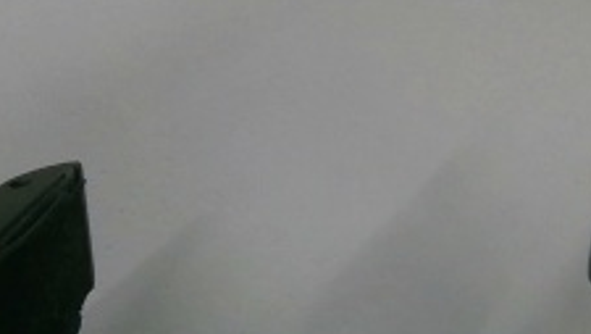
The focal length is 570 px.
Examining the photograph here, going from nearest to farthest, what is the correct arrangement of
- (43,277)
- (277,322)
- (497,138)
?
(43,277), (277,322), (497,138)

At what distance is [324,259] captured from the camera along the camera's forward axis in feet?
0.40

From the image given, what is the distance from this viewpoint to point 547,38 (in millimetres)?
155

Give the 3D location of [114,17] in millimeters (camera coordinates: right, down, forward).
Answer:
(-49, -41, 151)

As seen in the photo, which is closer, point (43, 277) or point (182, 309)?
point (43, 277)

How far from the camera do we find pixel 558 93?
0.480ft

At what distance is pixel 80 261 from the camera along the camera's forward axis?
86 mm

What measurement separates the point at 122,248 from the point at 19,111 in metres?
0.05

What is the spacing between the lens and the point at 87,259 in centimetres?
8.9

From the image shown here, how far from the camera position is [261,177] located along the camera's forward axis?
130mm

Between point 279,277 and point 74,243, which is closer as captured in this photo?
point 74,243

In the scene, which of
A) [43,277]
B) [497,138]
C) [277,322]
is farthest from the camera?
[497,138]

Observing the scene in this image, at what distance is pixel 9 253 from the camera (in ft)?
0.22

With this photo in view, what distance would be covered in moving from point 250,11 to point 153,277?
77mm

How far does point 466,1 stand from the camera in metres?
0.16

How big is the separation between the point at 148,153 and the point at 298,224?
0.127ft

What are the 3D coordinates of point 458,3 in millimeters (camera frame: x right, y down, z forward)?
(46, -46, 160)

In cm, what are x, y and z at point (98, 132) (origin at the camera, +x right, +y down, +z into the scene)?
(-4.7, -0.8, 13.4)

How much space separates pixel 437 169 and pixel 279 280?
0.148ft

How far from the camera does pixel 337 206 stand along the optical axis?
0.418ft

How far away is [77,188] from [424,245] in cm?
7.3

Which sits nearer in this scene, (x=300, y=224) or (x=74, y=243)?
(x=74, y=243)

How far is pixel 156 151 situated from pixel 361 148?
1.89 inches
